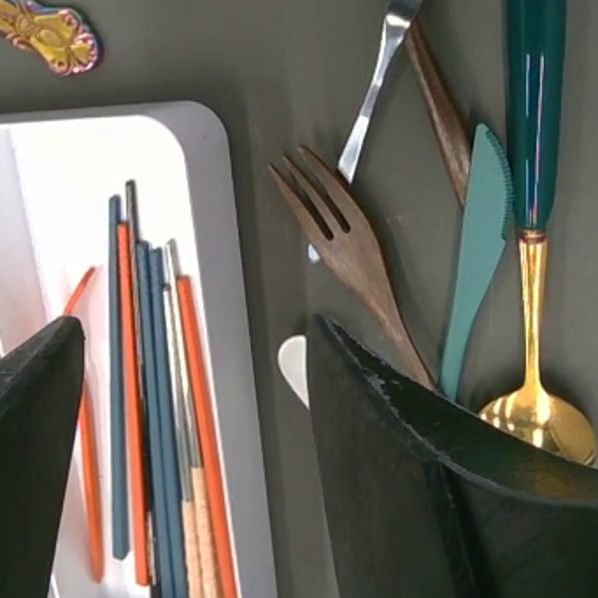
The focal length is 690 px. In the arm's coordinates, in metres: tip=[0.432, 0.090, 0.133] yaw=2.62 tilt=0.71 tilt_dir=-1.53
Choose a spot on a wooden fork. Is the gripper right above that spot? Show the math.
Wooden fork: pixel (337, 228)
Spot straight below the gripper: (323, 217)
Gap right in the image ≈ 0.006 m
Gap up in the image ≈ -0.004 m
Image right, in the arm's axes = (cos(yaw), sin(yaw)) = (cos(2.62), sin(2.62)) = (-0.867, 0.498)
Image up, in the arm's axes = (-sin(yaw), cos(yaw)) = (-0.498, -0.867)
Move = gap right × image right + gap up × image up = 0.006 × (-0.867, 0.498) + (-0.004) × (-0.498, -0.867) = (-0.003, 0.006) m
Goal = tip + move = (0.432, 0.090) + (-0.003, 0.006) = (0.429, 0.096) m
Length of the move = √((-0.003)² + 0.006²) = 0.007 m
Lined up (within 0.02 m)? 0.007 < 0.02, so yes
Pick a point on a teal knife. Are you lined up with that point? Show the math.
Teal knife: pixel (488, 185)
Spot straight below the gripper: (323, 217)
Gap right in the image ≈ 0.053 m
Gap up in the image ≈ 0.017 m
Image right, in the arm's axes = (cos(yaw), sin(yaw)) = (cos(2.62), sin(2.62)) = (-0.867, 0.498)
Image up, in the arm's axes = (-sin(yaw), cos(yaw)) = (-0.498, -0.867)
Move = gap right × image right + gap up × image up = 0.053 × (-0.867, 0.498) + 0.017 × (-0.498, -0.867) = (-0.054, 0.012) m
Goal = tip + move = (0.432, 0.090) + (-0.054, 0.012) = (0.378, 0.102) m
Length of the move = √((-0.054)² + 0.012²) = 0.055 m
Lined up (within 0.02 m)? 0.055 ≥ 0.02, so no
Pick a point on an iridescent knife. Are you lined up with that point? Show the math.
Iridescent knife: pixel (53, 32)
Spot straight below the gripper: (323, 217)
Gap right in the image ≈ -0.113 m
Gap up in the image ≈ 0.062 m
Image right, in the arm's axes = (cos(yaw), sin(yaw)) = (cos(2.62), sin(2.62)) = (-0.867, 0.498)
Image up, in the arm's axes = (-sin(yaw), cos(yaw)) = (-0.498, -0.867)
Move = gap right × image right + gap up × image up = -0.113 × (-0.867, 0.498) + 0.062 × (-0.498, -0.867) = (0.067, -0.110) m
Goal = tip + move = (0.432, 0.090) + (0.067, -0.110) = (0.499, -0.020) m
Length of the move = √(0.067² + (-0.110)²) = 0.129 m
Lined up (within 0.02 m)? 0.129 ≥ 0.02, so no
